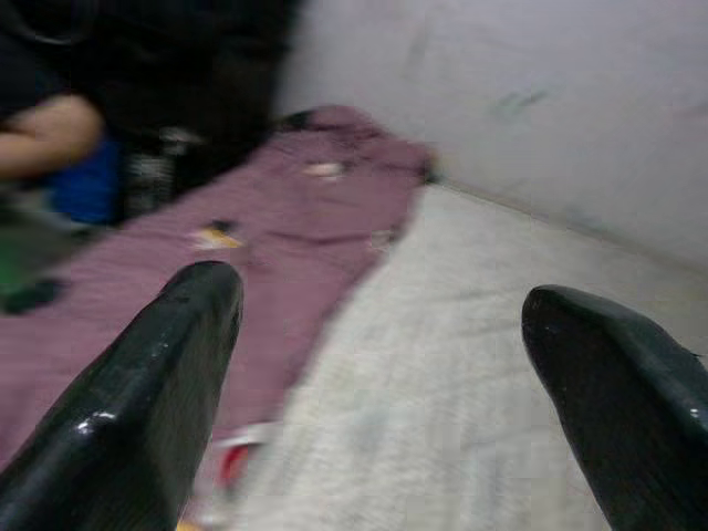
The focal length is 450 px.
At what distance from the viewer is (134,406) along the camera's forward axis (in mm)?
57

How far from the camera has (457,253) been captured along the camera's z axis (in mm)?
993

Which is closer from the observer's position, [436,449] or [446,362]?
[436,449]

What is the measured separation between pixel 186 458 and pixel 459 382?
0.63 metres

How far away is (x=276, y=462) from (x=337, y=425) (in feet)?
0.29

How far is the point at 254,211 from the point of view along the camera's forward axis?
88.9 cm

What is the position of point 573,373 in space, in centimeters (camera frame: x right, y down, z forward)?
(4.0, 2.0, 8.2)

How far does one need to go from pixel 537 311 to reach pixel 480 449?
1.745ft

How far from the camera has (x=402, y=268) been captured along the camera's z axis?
892 millimetres

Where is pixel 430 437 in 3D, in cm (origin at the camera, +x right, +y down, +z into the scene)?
(9.5, 21.6, 56.7)

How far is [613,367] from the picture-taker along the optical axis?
0.229ft

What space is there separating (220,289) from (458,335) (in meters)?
0.70

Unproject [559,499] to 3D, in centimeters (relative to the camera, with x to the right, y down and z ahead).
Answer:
(24.1, 27.7, 53.1)

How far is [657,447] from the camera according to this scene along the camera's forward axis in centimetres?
6.1

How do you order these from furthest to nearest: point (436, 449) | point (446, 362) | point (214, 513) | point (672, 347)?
point (446, 362) → point (436, 449) → point (214, 513) → point (672, 347)

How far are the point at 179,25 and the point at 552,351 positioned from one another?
110.3 centimetres

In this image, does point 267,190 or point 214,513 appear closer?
point 214,513

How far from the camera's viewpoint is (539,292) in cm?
10.0

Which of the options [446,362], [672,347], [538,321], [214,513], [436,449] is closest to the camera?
[672,347]

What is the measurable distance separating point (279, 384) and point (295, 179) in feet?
1.98

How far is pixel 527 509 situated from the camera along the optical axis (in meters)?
0.51

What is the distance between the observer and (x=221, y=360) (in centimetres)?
9.1

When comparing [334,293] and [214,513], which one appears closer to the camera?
[214,513]
